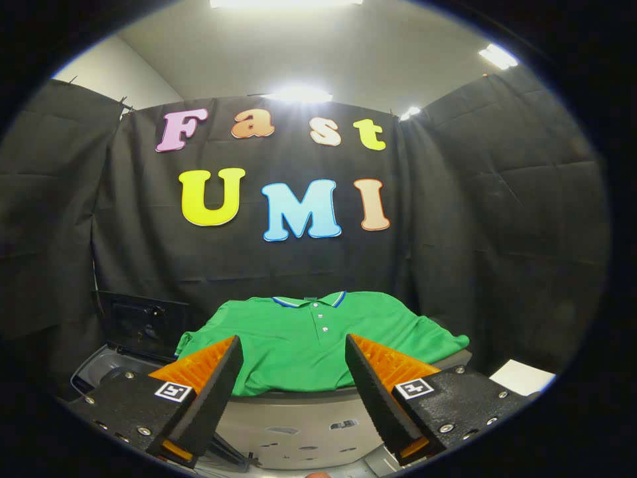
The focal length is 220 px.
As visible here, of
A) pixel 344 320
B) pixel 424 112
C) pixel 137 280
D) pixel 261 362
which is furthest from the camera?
pixel 424 112

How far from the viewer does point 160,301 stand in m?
0.370

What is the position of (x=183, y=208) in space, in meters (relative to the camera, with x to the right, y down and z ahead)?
(-0.613, -0.167, 0.851)

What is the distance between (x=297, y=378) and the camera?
0.174 m

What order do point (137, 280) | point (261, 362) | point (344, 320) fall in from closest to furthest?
point (261, 362)
point (344, 320)
point (137, 280)

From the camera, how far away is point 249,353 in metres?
0.215

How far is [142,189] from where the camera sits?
0.748 meters

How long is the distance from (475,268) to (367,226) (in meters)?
0.559

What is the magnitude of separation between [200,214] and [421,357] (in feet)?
3.245

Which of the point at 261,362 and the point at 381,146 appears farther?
the point at 381,146

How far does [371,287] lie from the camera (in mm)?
1014

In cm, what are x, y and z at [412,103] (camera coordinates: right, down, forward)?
(113.7, -179.5, 186.7)

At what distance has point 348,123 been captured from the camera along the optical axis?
1.091 m

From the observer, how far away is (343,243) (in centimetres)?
100.5

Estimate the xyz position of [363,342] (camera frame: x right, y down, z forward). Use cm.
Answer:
(3.3, 8.1, 13.2)

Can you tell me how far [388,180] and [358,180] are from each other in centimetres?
17.3

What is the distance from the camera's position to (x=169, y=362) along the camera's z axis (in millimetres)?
359

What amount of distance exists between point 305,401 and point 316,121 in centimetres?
129.5

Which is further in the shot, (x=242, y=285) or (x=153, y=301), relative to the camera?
(x=242, y=285)

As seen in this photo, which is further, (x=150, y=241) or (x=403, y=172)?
(x=403, y=172)

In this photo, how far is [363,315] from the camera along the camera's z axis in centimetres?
34.5

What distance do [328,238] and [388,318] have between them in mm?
690

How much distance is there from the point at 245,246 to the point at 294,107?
3.053 ft
